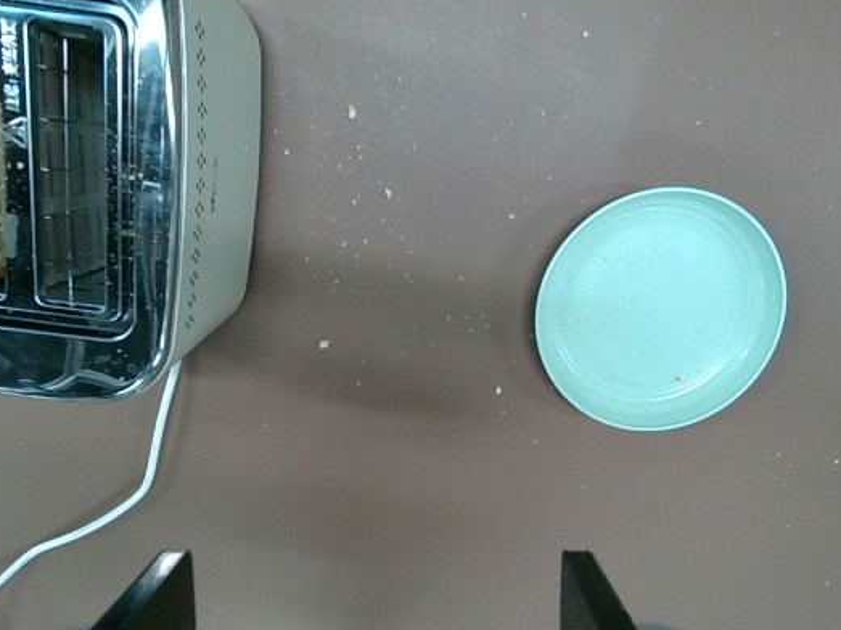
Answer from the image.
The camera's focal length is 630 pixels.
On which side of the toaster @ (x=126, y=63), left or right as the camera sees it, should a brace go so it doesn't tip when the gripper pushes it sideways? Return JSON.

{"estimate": "left"}

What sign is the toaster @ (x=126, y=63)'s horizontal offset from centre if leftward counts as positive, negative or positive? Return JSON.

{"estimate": "positive"}

